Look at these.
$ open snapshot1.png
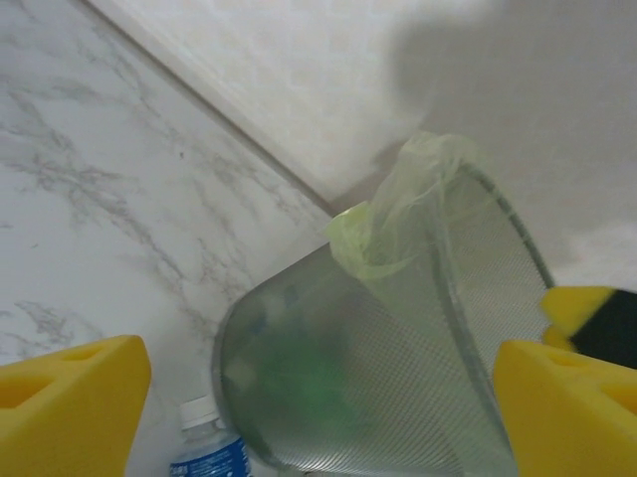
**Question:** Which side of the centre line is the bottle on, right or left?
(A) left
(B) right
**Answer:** A

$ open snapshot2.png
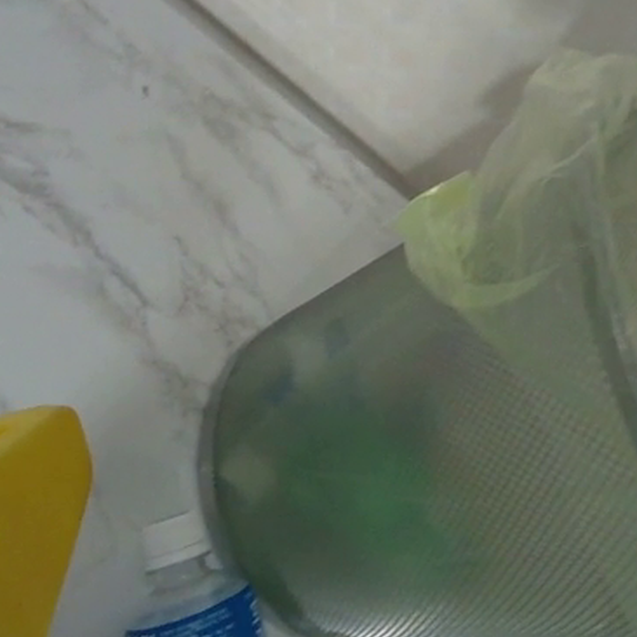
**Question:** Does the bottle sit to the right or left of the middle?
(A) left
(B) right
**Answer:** A

